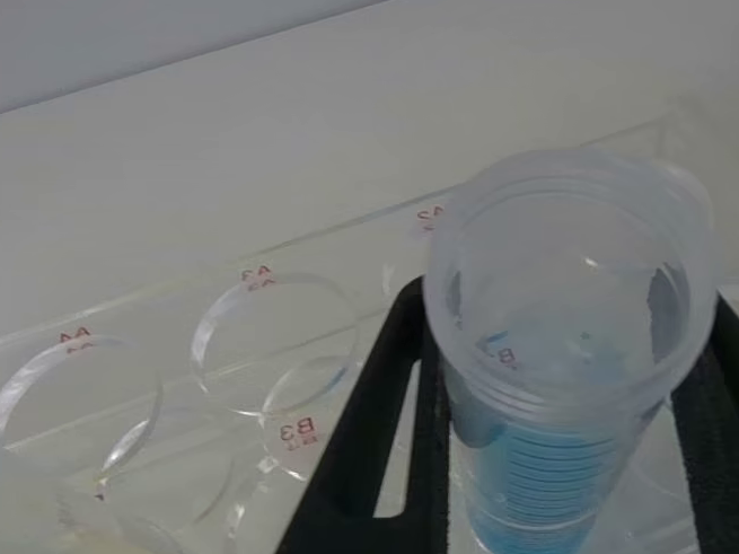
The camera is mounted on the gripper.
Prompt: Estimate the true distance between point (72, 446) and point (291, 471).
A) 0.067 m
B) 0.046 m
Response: A) 0.067 m

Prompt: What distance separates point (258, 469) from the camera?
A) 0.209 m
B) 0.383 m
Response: A) 0.209 m

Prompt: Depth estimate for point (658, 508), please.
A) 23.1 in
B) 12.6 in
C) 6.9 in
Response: C) 6.9 in

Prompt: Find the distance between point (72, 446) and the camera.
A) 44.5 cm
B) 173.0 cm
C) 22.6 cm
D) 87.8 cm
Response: C) 22.6 cm

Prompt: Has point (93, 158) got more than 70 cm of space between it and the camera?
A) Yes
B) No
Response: B) No

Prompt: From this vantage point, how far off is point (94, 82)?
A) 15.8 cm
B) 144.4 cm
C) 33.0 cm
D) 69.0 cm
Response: C) 33.0 cm

